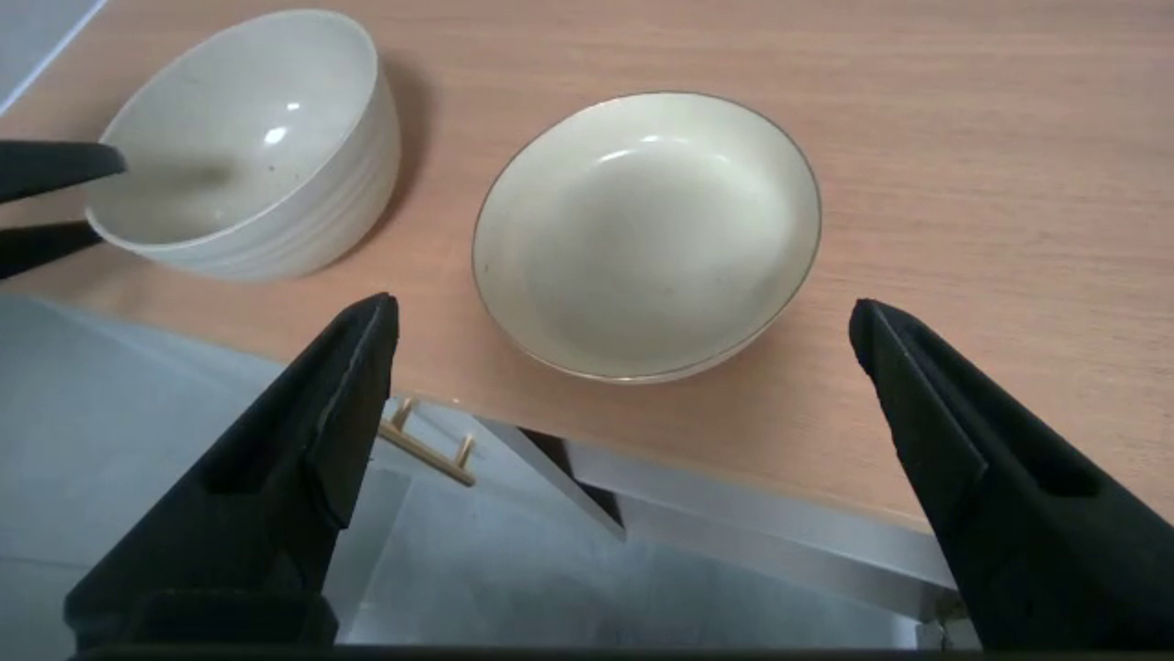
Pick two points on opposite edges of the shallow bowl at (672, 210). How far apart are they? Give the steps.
Actual size: about 15.4 cm
Edge pixels: (530, 353), (765, 118)
Apparent size = sqrt((765 - 530)^2 + (353 - 118)^2) = 332 px
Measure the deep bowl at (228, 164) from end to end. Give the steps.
Actual size: about 14.8 cm
Edge pixels: (86, 215), (395, 105)
Apparent size = sqrt((395 - 86)^2 + (215 - 105)^2) = 328 px
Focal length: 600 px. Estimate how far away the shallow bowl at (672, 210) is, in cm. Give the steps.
Distance from the camera = focal length * actual size / apparent size = 600 * 15.4 / 332 = 27.8 cm
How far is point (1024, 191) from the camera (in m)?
0.27
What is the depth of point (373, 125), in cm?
27.7
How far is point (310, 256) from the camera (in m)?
0.29
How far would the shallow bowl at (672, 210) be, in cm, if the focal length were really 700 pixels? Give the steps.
Distance from the camera = focal length * actual size / apparent size = 700 * 15.4 / 332 = 32.5 cm
